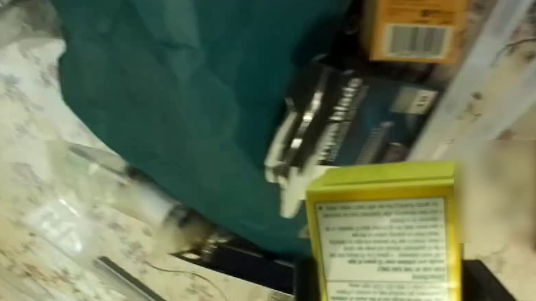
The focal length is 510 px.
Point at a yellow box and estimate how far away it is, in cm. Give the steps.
Pixel: (415, 3)
Endpoints: (363, 15), (465, 19)
Span in pixels = √((465 - 363)² + (19 - 15)²) = 102 px
True span ≈ 5.7 cm
Depth = focal length × true span / span in pixels = 510 × 5.7 / 102 = 28.5 cm
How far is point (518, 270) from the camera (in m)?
0.556
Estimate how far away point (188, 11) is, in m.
0.261
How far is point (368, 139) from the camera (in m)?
0.336
